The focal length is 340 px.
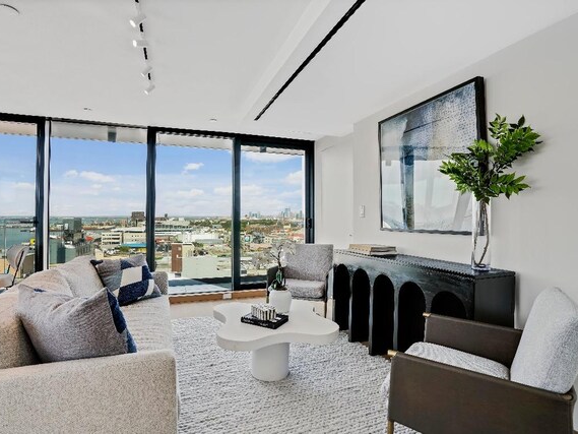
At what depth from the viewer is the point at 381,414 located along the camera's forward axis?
6.84 ft

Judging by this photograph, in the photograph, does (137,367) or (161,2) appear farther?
(161,2)

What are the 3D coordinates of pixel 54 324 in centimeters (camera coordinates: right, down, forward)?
(-93, 43, 132)

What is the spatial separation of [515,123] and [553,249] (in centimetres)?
83

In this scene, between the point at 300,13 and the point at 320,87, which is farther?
the point at 320,87

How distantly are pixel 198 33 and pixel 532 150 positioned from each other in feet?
7.41

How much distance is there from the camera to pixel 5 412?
1.15 metres

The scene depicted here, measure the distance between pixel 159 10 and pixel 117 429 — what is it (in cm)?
215

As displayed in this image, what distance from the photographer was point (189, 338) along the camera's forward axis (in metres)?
3.30

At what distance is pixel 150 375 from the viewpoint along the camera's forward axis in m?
1.32

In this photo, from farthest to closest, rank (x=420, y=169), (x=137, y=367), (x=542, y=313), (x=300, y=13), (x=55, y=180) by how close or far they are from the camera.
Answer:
(x=55, y=180)
(x=420, y=169)
(x=300, y=13)
(x=542, y=313)
(x=137, y=367)

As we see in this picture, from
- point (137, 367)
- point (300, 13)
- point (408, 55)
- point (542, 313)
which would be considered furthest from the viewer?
point (408, 55)

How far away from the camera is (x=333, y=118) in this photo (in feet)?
12.9

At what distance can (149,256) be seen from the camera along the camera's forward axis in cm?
469

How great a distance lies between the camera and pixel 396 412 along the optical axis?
5.36 feet

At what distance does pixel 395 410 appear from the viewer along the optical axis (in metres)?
1.64

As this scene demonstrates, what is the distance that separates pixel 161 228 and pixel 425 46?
155 inches

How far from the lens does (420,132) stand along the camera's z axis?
297 cm

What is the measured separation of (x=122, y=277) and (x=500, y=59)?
3415 mm

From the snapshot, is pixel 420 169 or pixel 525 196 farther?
pixel 420 169

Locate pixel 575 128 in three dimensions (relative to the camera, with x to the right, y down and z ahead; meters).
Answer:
(1.58, -0.49, 1.94)

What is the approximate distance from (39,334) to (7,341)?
0.33 feet

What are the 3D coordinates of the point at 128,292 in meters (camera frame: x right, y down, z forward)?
(-1.38, 0.65, 2.88)
